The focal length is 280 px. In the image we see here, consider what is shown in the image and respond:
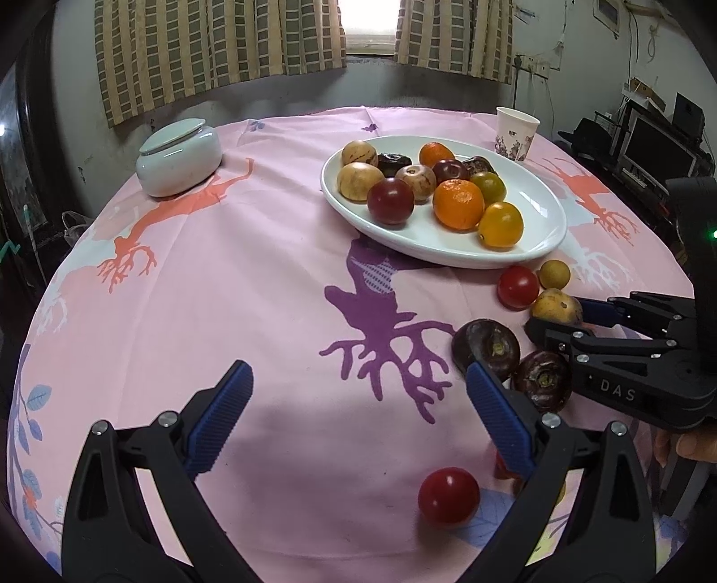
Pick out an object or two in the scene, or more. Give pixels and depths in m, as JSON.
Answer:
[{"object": "white plate", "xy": [533, 211], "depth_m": 0.252}, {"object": "paper cup", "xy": [516, 132], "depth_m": 0.312}, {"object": "tan speckled fruit", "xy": [556, 306], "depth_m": 0.153}, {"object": "pale lidded ceramic jar", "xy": [179, 155], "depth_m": 0.275}, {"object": "pink patterned tablecloth", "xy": [269, 292], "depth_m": 0.192}]

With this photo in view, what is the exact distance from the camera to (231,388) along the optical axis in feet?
0.294

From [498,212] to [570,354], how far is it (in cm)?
12.7

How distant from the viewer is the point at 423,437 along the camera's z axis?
0.128 m

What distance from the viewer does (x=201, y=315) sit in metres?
0.177

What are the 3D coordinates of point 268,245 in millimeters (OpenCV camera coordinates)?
(-76, -33, 224)

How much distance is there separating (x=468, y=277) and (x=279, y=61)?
2.601ft

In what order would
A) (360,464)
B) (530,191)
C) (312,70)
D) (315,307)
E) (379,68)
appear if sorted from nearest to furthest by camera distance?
(360,464) → (315,307) → (530,191) → (312,70) → (379,68)

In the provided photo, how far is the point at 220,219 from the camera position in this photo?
252mm

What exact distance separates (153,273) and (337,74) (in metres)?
0.925

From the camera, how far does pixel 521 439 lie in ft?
0.204

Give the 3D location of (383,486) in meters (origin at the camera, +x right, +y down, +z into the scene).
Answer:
(0.013, 0.102, 0.111)

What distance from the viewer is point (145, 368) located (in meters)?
0.145

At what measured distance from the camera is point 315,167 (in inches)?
12.75

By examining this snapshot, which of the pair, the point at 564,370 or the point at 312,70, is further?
the point at 312,70

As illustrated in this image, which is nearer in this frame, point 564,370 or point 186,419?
point 186,419

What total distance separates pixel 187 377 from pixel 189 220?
186 millimetres

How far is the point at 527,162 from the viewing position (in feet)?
1.192
